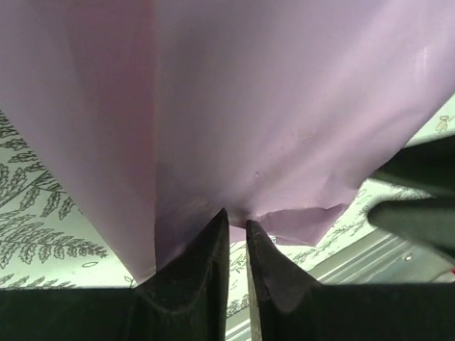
[request] how far are the fingertips from the lilac sheet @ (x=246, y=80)?
[a] 0.13 m
[b] 0.02 m
[c] 0.06 m
[d] 0.03 m
[reply] [c]
